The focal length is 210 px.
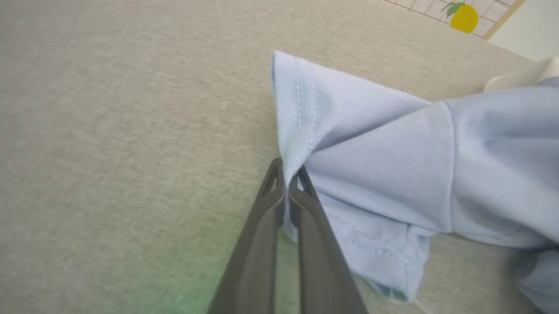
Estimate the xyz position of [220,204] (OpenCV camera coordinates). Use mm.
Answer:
(-29, 28, 109)

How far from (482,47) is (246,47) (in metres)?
0.255

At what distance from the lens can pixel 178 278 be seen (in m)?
0.093

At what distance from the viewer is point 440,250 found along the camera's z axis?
11.2 centimetres

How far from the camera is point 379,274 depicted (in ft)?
0.326

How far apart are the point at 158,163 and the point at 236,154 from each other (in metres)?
0.042

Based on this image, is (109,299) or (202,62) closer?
(109,299)

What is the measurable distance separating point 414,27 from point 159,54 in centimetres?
24.2

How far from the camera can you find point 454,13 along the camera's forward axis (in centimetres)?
56.5

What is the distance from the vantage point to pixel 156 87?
0.138 metres

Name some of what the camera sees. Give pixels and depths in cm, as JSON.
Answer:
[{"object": "garment", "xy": [393, 148], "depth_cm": 10.1}]

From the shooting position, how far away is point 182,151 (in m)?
0.119

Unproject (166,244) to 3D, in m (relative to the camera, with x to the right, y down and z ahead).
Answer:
(-0.051, 0.044, 0.098)

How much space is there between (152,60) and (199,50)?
3.3 cm

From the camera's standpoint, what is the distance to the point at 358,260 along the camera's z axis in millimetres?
102

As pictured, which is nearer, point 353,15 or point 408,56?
point 408,56

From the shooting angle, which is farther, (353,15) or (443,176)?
(353,15)

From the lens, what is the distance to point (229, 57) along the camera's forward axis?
15.8 centimetres
